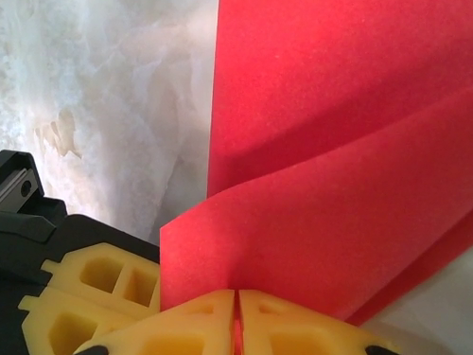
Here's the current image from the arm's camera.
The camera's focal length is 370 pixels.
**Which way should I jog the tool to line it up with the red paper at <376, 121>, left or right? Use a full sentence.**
To bring the tool in line with the red paper at <376, 121>, nudge it right.

